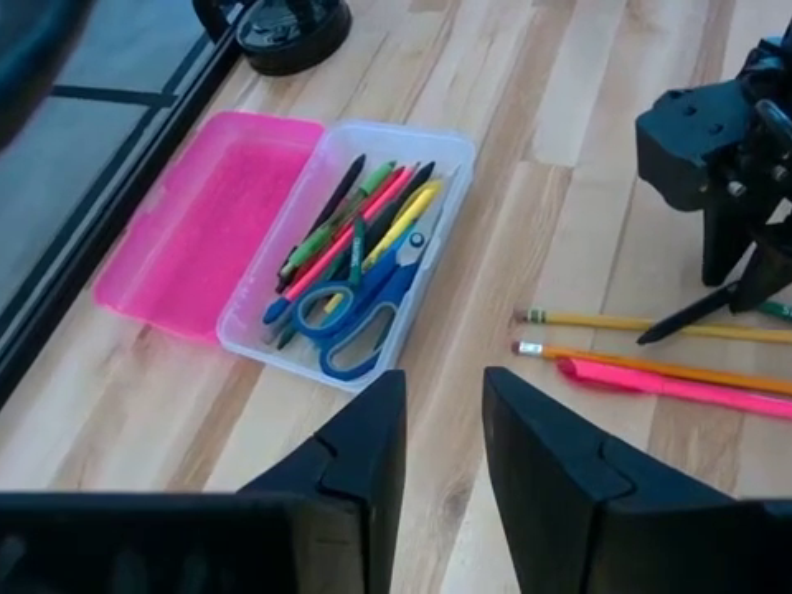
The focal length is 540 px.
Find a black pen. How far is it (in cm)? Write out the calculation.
Location: (718, 297)
Edges: (637, 343), (734, 290)
Size in the image = √((734 − 637)² + (343 − 290)²) = 111 px
Physical size ≈ 6.9 cm
Depth = focal length × physical size ÷ size in the image = 540 × 6.9 ÷ 111 = 33.6 cm
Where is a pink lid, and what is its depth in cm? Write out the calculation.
Location: (205, 215)
Edges: (150, 323), (256, 114)
Size in the image = √((256 − 150)² + (323 − 114)²) = 234 px
Physical size ≈ 21.5 cm
Depth = focal length × physical size ÷ size in the image = 540 × 21.5 ÷ 234 = 49.6 cm
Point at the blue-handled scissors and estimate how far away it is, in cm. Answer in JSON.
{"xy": [373, 299], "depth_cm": 38.3}
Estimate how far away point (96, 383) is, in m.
0.44
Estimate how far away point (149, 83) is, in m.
2.23
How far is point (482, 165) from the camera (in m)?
0.44
